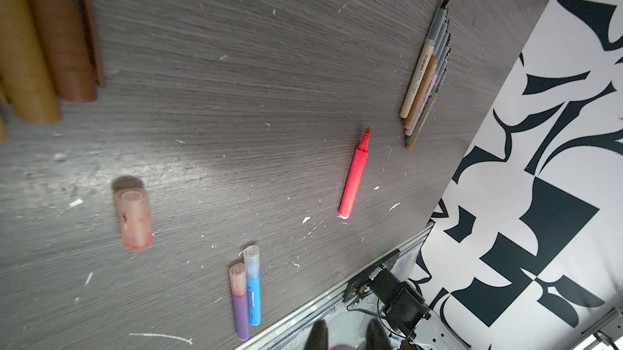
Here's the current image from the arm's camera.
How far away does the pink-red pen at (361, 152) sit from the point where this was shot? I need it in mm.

276

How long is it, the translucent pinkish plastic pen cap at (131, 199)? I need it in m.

0.037

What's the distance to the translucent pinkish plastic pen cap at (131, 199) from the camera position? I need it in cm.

14.8

